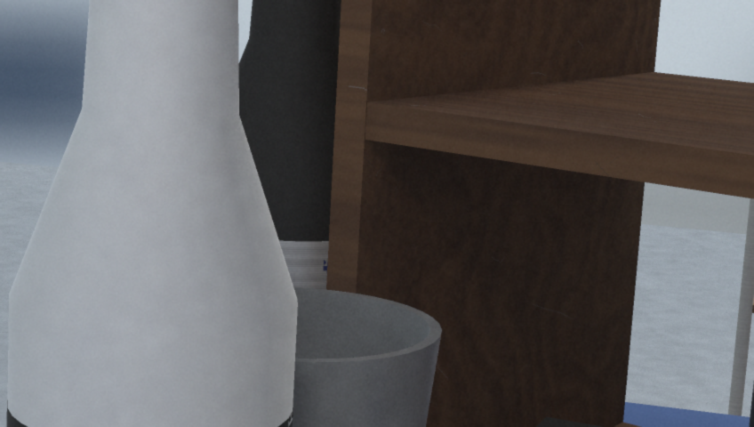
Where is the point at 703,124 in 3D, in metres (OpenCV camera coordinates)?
(0.099, -0.027, 0.475)

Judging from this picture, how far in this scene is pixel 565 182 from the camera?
23.57 inches

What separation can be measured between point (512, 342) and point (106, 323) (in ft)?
0.99

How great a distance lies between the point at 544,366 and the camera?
60.7cm

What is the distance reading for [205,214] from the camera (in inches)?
12.06

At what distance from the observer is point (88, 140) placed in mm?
310

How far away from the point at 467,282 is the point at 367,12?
117 mm

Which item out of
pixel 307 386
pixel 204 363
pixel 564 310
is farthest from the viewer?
pixel 564 310

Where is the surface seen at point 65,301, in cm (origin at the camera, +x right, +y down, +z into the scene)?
(-6.0, 1.7, 30.3)

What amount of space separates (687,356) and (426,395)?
3.10m

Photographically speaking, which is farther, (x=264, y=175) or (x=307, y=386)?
(x=264, y=175)

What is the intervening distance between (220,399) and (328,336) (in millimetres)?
136

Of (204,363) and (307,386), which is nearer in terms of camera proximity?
(204,363)

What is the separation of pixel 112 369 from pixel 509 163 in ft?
0.92

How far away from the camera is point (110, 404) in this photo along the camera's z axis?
30.2cm

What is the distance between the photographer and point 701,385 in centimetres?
319.2

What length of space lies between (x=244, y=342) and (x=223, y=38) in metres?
0.06

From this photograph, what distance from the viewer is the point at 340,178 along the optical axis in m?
0.49

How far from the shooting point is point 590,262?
62.7 centimetres

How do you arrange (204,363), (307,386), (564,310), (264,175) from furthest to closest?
(564,310) > (264,175) > (307,386) > (204,363)

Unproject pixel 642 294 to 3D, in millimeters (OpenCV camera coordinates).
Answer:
(673, 206, 3969)

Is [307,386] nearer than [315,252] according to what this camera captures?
Yes

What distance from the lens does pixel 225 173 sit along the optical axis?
12.23 inches
